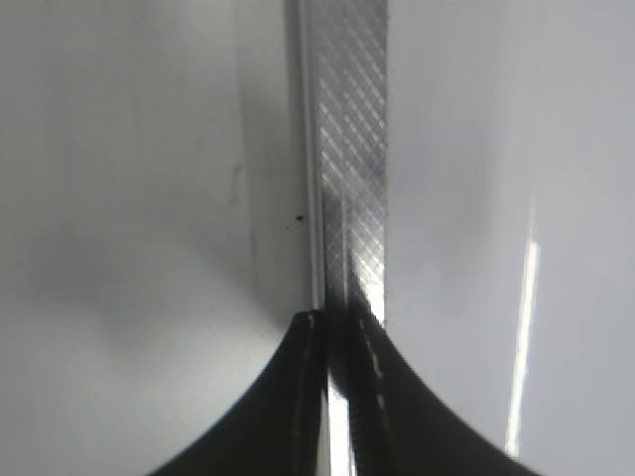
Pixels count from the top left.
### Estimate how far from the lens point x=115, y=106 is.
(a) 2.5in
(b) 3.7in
b

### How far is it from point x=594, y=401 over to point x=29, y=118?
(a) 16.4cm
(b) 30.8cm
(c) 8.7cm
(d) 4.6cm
a

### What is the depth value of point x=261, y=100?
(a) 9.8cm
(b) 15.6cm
a

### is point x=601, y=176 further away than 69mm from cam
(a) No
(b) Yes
b

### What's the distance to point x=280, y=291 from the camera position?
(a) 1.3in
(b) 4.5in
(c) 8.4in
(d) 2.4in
b

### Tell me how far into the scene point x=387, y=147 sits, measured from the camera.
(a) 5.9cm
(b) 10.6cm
b

